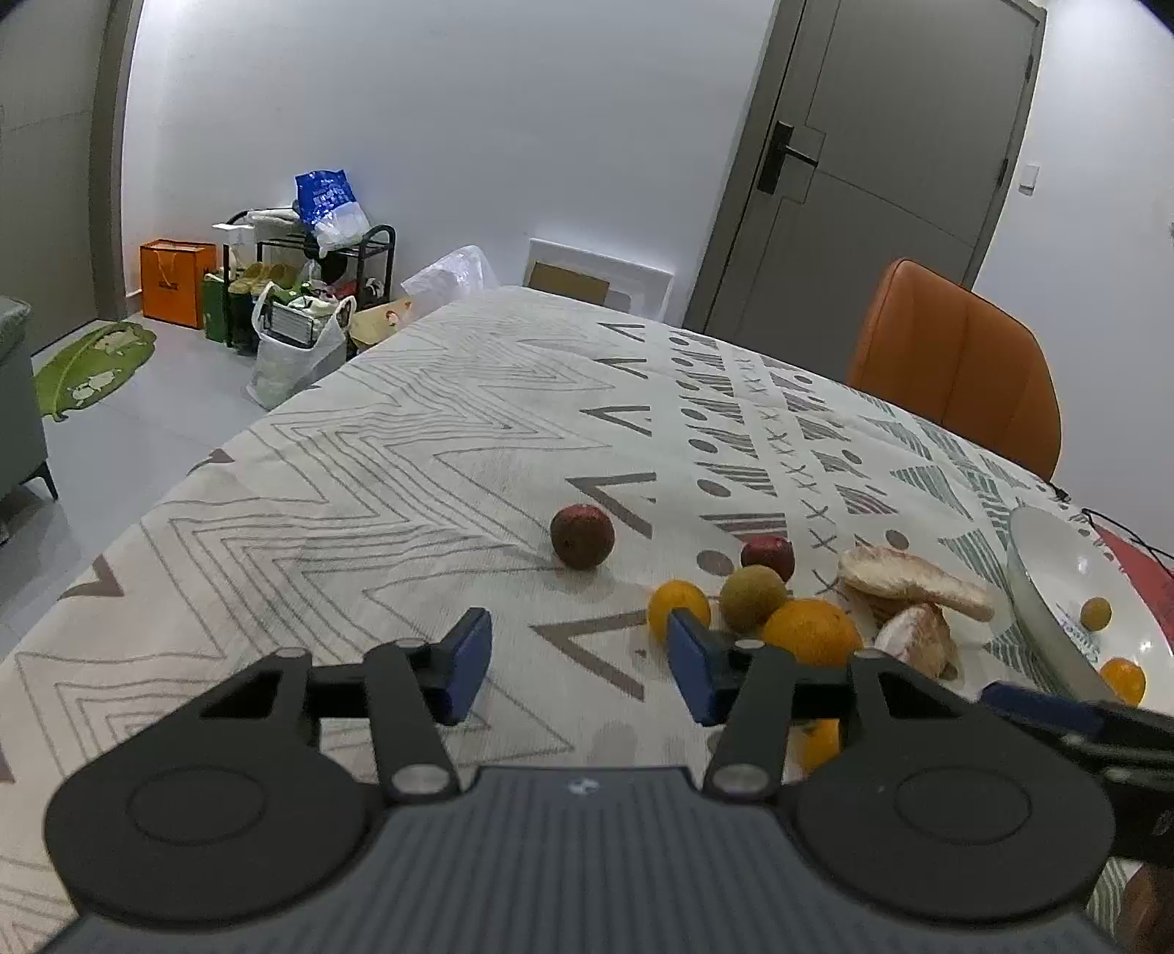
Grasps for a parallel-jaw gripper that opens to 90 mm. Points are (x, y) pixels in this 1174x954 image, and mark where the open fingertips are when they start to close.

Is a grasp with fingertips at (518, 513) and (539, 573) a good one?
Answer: No

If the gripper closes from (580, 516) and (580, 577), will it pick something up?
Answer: Yes

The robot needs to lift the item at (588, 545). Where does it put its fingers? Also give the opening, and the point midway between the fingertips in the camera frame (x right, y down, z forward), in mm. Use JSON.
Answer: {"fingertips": [[566, 594], [589, 502]], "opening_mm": 59, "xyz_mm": [-1, 22, 221]}

